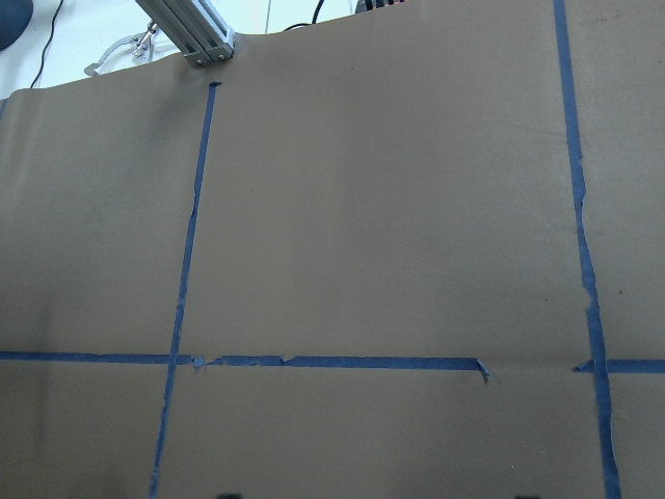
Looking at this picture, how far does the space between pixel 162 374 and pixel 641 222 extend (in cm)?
46.8

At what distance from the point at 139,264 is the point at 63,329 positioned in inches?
4.77

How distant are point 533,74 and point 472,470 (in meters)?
0.363

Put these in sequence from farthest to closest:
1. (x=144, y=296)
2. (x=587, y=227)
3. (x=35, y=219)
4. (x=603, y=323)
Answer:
(x=35, y=219) → (x=144, y=296) → (x=587, y=227) → (x=603, y=323)

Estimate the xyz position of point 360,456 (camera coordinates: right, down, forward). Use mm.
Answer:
(22, 177, 407)

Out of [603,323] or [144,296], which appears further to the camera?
[144,296]

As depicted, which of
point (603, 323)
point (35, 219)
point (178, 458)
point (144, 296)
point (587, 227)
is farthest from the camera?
point (35, 219)

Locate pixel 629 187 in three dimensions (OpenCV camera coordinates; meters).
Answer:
(0.247, -0.051, 0.402)

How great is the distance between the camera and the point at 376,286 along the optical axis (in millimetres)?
451

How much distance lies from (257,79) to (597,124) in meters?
0.377

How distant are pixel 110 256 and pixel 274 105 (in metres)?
0.267

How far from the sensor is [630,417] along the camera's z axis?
1.151ft

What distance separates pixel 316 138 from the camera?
528 millimetres

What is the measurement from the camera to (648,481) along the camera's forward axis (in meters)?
0.335

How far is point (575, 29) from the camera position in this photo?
1.522 ft

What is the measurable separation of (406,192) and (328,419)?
0.224 metres

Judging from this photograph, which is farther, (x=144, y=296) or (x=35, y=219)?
(x=35, y=219)

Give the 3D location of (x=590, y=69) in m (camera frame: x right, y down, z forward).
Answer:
(0.239, -0.166, 0.446)

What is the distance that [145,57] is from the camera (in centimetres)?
81.8

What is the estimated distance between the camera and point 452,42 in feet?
1.664

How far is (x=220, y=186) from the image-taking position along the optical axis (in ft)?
1.817

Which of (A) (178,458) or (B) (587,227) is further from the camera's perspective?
(A) (178,458)

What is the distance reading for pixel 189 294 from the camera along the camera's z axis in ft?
1.709
